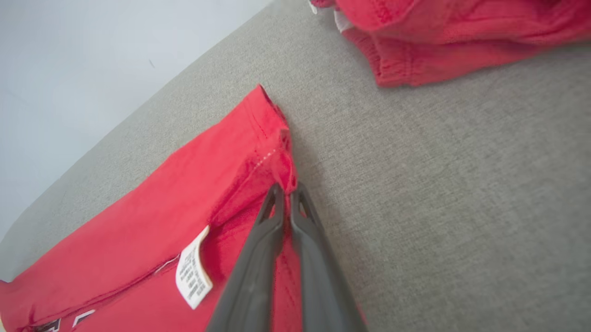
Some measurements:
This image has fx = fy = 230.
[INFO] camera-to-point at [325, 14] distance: 19.8 cm
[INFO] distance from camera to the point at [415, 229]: 9.9 cm
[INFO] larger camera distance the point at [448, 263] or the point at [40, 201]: the point at [40, 201]
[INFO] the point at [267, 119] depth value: 15.4 cm
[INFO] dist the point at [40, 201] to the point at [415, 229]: 55.5 cm
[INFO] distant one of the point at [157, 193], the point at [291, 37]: the point at [291, 37]
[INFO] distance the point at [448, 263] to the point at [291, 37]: 21.3 cm
